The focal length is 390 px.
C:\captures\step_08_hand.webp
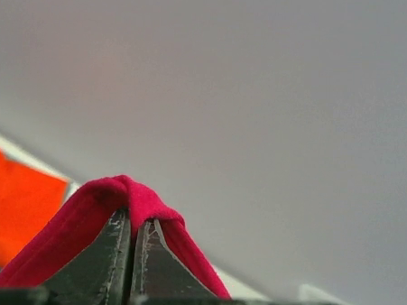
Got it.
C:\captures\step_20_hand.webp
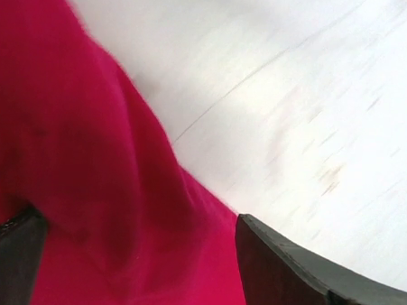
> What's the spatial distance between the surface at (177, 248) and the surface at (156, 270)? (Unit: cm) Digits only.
1.4
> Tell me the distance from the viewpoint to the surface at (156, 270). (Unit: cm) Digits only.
17.0
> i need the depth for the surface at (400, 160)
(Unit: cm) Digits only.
24.6
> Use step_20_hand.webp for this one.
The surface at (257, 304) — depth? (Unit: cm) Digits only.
11.6
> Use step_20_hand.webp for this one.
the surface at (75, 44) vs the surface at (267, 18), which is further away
surface at (267, 18)
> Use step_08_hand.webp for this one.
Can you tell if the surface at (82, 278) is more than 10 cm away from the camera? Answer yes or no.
No.
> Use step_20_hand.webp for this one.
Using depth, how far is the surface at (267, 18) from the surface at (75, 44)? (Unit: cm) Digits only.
7.8
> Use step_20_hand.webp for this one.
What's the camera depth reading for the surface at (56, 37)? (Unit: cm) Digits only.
11.7
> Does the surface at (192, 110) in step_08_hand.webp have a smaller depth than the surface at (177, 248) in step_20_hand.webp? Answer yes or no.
No.
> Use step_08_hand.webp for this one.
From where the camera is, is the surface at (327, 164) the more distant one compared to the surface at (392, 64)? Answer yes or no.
Yes.
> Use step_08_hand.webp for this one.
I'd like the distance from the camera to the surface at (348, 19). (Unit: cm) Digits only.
59.8
